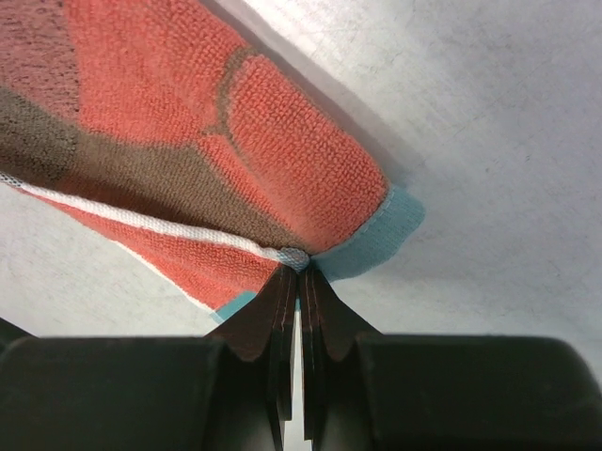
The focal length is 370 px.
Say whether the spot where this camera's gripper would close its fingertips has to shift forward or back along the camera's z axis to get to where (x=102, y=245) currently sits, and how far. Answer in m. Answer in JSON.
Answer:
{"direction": "forward", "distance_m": 0.045}

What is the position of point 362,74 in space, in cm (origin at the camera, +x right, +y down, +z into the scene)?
(1.8, -4.2, 10.4)

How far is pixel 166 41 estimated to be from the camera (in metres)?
0.106

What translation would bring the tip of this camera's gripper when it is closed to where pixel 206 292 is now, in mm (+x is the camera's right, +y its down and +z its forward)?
(-43, 15, 35)

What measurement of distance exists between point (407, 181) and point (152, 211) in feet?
0.337

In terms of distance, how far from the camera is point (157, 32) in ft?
0.346

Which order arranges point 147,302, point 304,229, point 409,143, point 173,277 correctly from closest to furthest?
point 409,143, point 304,229, point 173,277, point 147,302

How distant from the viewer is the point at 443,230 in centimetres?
13.1

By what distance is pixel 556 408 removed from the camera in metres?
0.029

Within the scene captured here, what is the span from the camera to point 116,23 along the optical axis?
10.9 centimetres

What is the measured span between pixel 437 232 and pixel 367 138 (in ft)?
0.145

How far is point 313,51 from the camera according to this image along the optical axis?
4.07 inches

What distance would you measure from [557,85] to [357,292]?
0.345ft

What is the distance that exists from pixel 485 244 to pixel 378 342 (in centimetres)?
11.4

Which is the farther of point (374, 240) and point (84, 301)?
point (84, 301)

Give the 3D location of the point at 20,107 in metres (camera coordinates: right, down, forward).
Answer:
(-0.108, -0.045, 0.142)

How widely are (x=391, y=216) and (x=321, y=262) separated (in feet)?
0.112

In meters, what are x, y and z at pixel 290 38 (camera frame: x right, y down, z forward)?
(-0.002, -0.052, 0.103)

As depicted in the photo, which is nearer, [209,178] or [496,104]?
[496,104]

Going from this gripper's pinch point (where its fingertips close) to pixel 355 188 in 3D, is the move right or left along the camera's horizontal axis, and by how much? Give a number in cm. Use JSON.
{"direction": "right", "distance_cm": 2.1}

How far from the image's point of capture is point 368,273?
15.5 centimetres

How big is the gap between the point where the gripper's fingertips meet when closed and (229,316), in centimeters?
6.1

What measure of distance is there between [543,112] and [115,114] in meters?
0.136

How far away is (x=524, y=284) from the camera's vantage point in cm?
13.7

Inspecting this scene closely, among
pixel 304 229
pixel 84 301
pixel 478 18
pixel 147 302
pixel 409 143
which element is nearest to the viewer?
pixel 478 18

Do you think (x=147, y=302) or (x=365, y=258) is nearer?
(x=365, y=258)

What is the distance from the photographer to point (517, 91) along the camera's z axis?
0.096 metres
